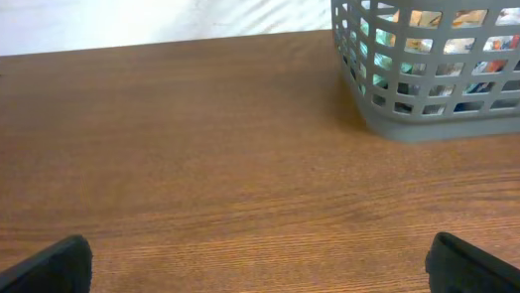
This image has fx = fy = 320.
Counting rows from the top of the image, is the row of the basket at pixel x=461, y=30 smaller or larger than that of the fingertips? Smaller.
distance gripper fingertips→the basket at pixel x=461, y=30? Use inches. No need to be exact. ~10 in.
